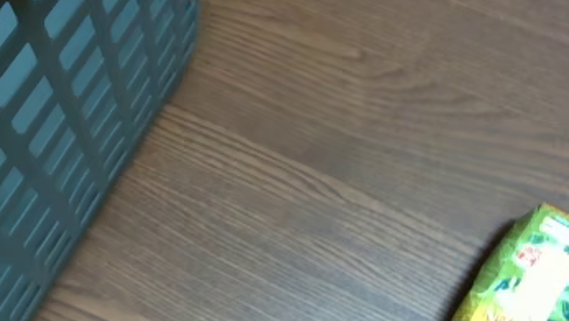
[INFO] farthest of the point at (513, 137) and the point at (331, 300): point at (513, 137)
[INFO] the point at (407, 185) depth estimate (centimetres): 43.0
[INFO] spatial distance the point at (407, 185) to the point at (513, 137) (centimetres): 10.2
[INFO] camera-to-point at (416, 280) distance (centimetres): 39.6
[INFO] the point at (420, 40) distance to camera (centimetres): 49.3
